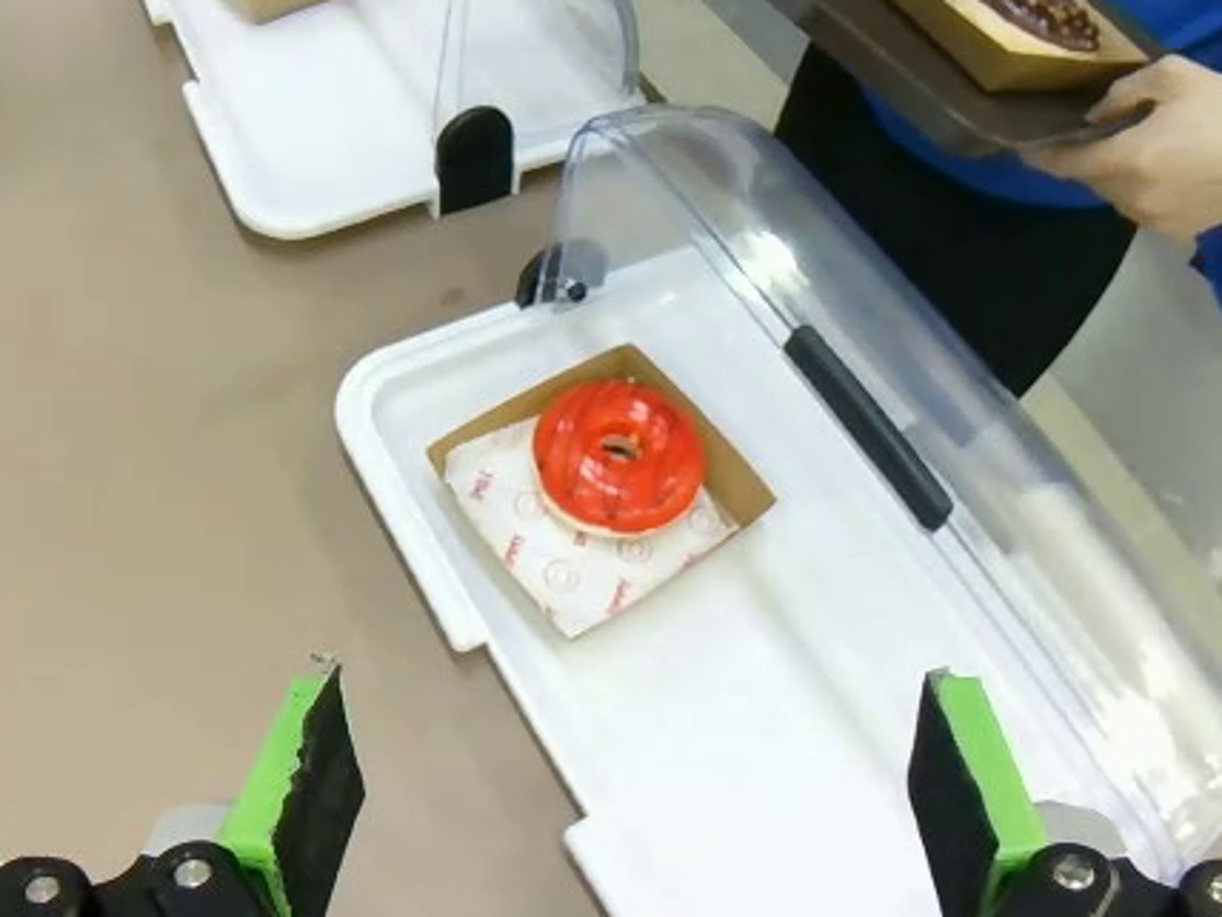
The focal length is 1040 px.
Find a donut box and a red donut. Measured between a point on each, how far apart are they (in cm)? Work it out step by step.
Donut box: pixel (583, 578), depth ≈ 52.9 cm
Red donut: pixel (620, 461), depth ≈ 53.9 cm
Offset across the image ≈ 6.3 cm
Depth offset = 53.9 − 52.9 = 1.0 cm
Total distance = √(offset across the image² + depth offset²) = √(6.3² + 1.0²) = 6.4 cm
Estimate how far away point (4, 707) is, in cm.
44.4
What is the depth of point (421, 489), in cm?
53.8
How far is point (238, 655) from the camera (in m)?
0.484
